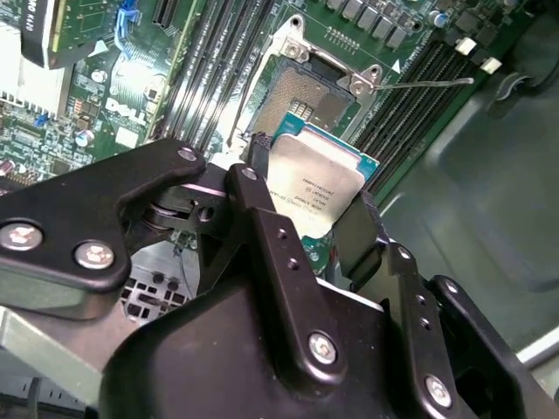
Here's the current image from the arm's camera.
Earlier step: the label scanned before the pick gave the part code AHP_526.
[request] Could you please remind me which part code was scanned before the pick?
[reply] AHP_526
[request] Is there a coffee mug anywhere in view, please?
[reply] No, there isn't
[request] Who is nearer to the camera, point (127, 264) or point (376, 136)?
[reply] point (127, 264)
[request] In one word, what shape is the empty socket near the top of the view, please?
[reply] Rectangular
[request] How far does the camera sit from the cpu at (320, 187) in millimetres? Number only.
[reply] 148
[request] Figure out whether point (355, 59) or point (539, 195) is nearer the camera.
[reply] point (539, 195)
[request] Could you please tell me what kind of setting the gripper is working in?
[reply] Over a computer circuit board
